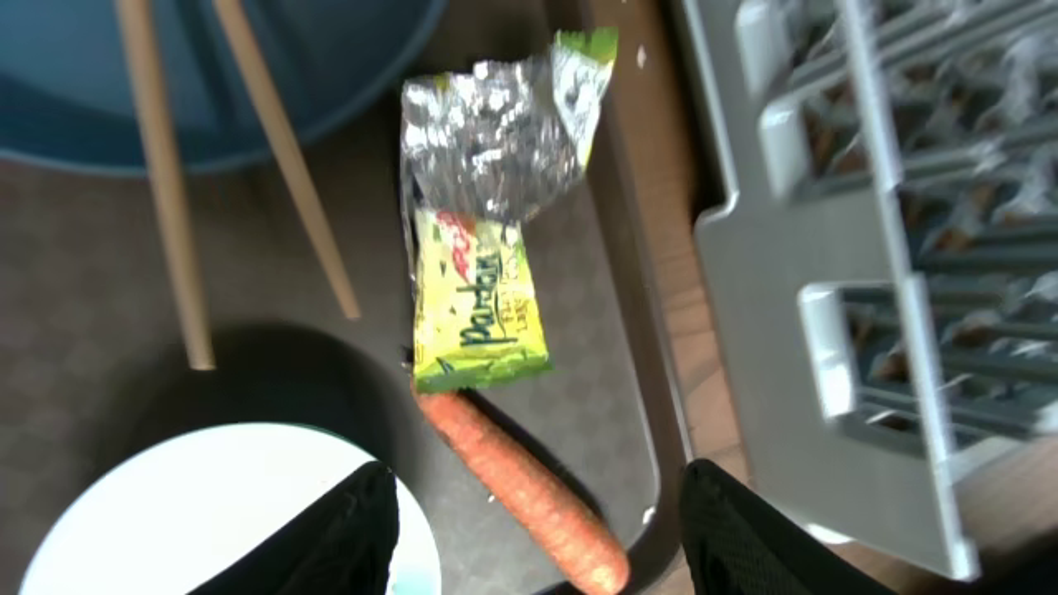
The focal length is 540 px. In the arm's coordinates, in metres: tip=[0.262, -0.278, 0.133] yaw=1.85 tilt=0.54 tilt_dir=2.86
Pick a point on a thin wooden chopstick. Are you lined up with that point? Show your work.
Thin wooden chopstick: at (266, 99)
Spot straight below the gripper: (435, 380)
Offset right in the image ~ -0.056 m
Offset up in the image ~ 0.091 m
Image right, in the arm's axes = (cos(yaw), sin(yaw)) = (cos(1.85), sin(1.85)) = (-0.276, 0.961)
Image up, in the arm's axes = (-sin(yaw), cos(yaw)) = (-0.961, -0.276)
Move = offset right * image right + offset up * image up = -0.056 * (-0.276, 0.961) + 0.091 * (-0.961, -0.276) = (-0.072, -0.079) m
New position = tip + move = (0.262, -0.278) + (-0.072, -0.079) = (0.190, -0.357) m
Length of the move = sqrt((-0.072)**2 + (-0.079)**2) = 0.107 m
Lined up (within 0.02 m)? 0.107 >= 0.02, so no
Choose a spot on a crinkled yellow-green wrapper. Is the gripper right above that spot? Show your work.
Crinkled yellow-green wrapper: at (480, 329)
Spot straight below the gripper: (435, 380)
Offset right in the image ~ 0.018 m
Offset up in the image ~ 0.020 m
Image right, in the arm's axes = (cos(yaw), sin(yaw)) = (cos(1.85), sin(1.85)) = (-0.276, 0.961)
Image up, in the arm's axes = (-sin(yaw), cos(yaw)) = (-0.961, -0.276)
Move = offset right * image right + offset up * image up = 0.018 * (-0.276, 0.961) + 0.020 * (-0.961, -0.276) = (-0.024, 0.012) m
New position = tip + move = (0.262, -0.278) + (-0.024, 0.012) = (0.238, -0.266) m
Length of the move = sqrt((-0.024)**2 + 0.012**2) = 0.027 m
Lined up (within 0.02 m)? 0.027 >= 0.02, so no
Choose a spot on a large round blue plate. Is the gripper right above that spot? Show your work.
Large round blue plate: at (339, 43)
Spot straight below the gripper: (435, 380)
Offset right in the image ~ -0.038 m
Offset up in the image ~ 0.128 m
Image right, in the arm's axes = (cos(yaw), sin(yaw)) = (cos(1.85), sin(1.85)) = (-0.276, 0.961)
Image up, in the arm's axes = (-sin(yaw), cos(yaw)) = (-0.961, -0.276)
Move = offset right * image right + offset up * image up = -0.038 * (-0.276, 0.961) + 0.128 * (-0.961, -0.276) = (-0.113, -0.072) m
New position = tip + move = (0.262, -0.278) + (-0.113, -0.072) = (0.149, -0.350) m
Length of the move = sqrt((-0.113)**2 + (-0.072)**2) = 0.134 m
Lined up (within 0.02 m)? 0.134 >= 0.02, so no
